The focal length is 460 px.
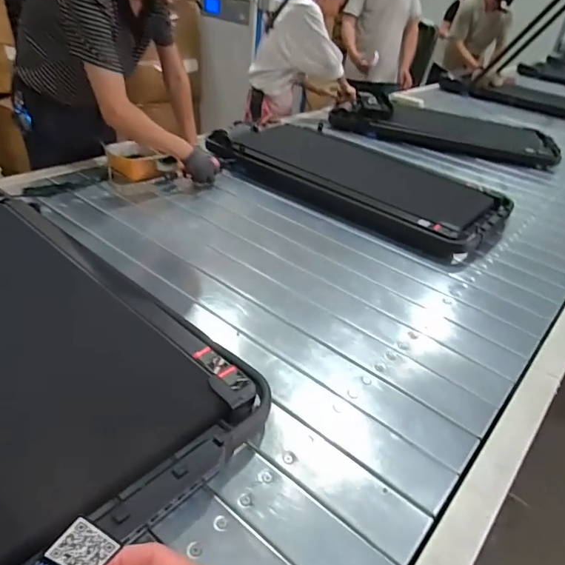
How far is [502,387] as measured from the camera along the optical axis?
964mm

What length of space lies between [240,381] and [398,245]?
0.912m

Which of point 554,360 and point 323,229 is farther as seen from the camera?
point 323,229

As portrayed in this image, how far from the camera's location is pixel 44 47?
5.115 feet

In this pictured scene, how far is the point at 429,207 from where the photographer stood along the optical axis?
1.803 metres

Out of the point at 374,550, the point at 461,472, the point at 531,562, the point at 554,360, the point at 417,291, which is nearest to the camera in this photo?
the point at 374,550

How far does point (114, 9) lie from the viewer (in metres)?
1.392

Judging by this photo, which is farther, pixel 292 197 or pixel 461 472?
pixel 292 197

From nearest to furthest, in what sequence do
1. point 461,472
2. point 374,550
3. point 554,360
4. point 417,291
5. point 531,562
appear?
point 374,550, point 461,472, point 554,360, point 417,291, point 531,562

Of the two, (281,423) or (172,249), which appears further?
(172,249)

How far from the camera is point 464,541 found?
643 mm

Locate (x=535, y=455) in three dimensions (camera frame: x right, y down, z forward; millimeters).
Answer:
(918, 629, 1620)

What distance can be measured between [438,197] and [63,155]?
142.0cm

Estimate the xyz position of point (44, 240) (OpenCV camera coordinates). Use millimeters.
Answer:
(-575, -100, 1115)

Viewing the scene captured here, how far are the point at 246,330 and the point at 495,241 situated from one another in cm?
98.9

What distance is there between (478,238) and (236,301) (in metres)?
0.832

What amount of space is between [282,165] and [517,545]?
1.647 meters

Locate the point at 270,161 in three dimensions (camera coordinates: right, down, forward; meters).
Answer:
(-0.048, -0.485, 1.885)

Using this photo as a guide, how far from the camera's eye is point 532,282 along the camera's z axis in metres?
1.384

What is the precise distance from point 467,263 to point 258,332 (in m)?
0.748

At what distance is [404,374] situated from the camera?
3.229 ft

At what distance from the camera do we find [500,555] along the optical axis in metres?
1.558

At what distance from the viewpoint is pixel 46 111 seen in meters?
1.667
